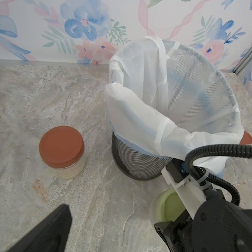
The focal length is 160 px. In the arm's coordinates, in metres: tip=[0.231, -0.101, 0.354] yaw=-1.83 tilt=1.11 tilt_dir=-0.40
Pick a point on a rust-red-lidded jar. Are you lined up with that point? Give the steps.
Rust-red-lidded jar: pixel (61, 148)
Spot straight below the gripper: (106, 233)
Gap right in the picture ~ -0.115 m
Gap up in the picture ~ 0.129 m
Picture right, in the arm's axes = (cos(yaw), sin(yaw)) = (cos(-1.83), sin(-1.83)) = (-0.256, -0.967)
Picture up, in the arm's axes = (-sin(yaw), cos(yaw)) = (0.967, -0.256)
Move = gap right * picture right + gap up * picture up = -0.115 * (-0.256, -0.967) + 0.129 * (0.967, -0.256) = (0.154, 0.078) m
Target = tip + move = (0.231, -0.101) + (0.154, 0.078) = (0.385, -0.023) m
Distance to move = sqrt(0.154**2 + 0.078**2) = 0.173 m
Lined up (within 0.02 m)? 0.173 >= 0.02, so no
